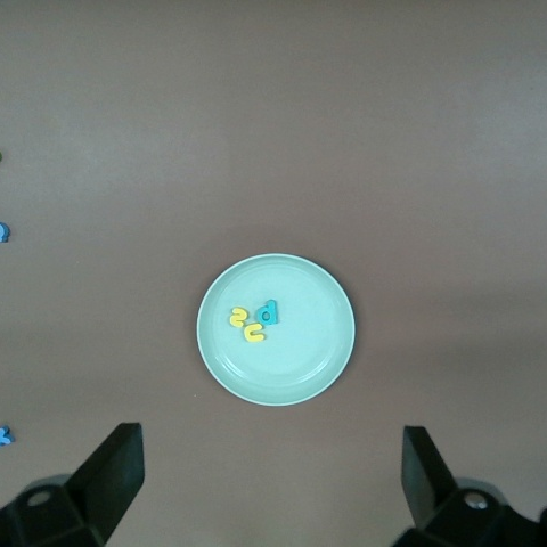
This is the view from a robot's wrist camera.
Depth-wise, along the approach, the round mint-green plate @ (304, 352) lies in front of the fingers by 409 mm.
Centering the tool tip on the round mint-green plate calls for a sideways translation of 13 mm right.
